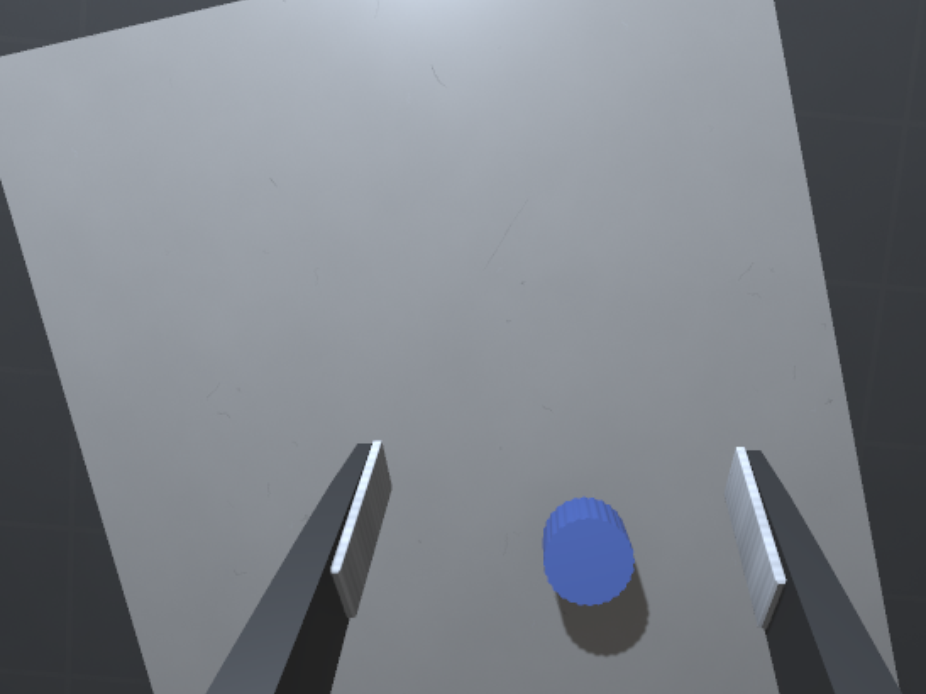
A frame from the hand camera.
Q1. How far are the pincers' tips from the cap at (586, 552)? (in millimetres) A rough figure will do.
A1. Distance is 86 mm.

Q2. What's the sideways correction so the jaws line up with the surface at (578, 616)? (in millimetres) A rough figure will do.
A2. 10 mm to the right to line up with the surface at (578, 616).

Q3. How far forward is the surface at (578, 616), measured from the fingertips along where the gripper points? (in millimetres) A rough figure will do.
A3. The surface at (578, 616) is 32 mm ahead.

